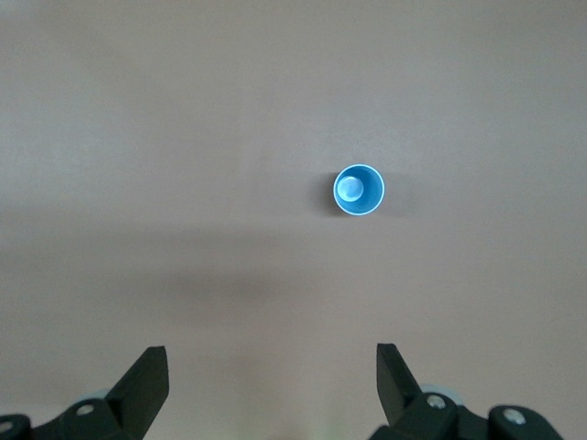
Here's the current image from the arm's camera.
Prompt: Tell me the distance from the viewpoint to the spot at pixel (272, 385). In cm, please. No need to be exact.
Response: 70 cm

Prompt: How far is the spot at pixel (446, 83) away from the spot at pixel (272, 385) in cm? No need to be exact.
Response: 65 cm

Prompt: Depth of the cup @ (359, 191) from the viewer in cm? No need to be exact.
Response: 64 cm

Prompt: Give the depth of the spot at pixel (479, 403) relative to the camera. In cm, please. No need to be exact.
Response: 69 cm

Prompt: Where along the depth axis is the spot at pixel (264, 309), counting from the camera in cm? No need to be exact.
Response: 68 cm

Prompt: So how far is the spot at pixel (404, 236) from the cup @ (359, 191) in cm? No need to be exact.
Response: 12 cm

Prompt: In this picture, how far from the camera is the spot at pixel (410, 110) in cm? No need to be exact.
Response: 63 cm

